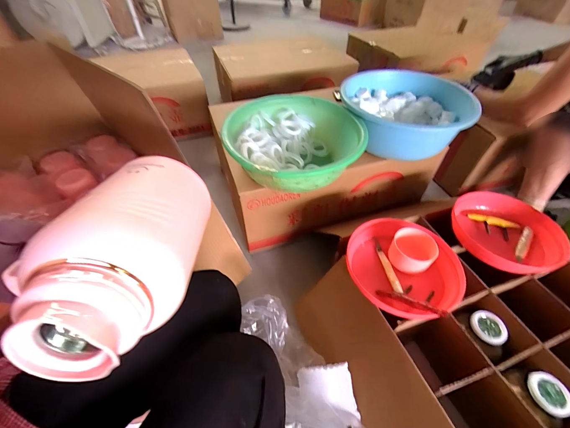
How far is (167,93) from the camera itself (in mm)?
1143

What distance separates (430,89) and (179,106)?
1.006 metres

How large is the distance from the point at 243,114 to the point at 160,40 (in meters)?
2.064

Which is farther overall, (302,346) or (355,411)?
(302,346)

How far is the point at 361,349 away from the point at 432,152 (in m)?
0.569

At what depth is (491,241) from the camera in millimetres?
657

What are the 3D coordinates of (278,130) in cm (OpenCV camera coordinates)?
(-2.0, -24.2, 75.2)

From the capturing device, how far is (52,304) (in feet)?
0.558

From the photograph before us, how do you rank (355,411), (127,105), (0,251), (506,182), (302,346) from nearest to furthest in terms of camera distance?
(0,251)
(355,411)
(302,346)
(127,105)
(506,182)

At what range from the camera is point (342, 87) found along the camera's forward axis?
931 mm

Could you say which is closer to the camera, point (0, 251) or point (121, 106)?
point (0, 251)

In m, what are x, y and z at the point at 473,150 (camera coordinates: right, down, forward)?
(0.684, -0.229, 0.946)

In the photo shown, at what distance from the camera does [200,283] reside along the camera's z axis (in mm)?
326

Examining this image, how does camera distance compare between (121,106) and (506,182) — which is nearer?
(121,106)

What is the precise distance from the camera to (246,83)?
1.219 metres

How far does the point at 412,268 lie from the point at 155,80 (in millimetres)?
1546

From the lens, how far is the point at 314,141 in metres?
0.791

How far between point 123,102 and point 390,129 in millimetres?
778

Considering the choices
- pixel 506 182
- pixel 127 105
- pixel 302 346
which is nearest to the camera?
pixel 302 346

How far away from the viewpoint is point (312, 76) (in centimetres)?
127.2

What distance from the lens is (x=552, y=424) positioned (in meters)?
0.437

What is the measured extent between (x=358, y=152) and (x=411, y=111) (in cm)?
41.8

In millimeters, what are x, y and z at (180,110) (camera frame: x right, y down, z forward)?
(-478, -474, 1193)
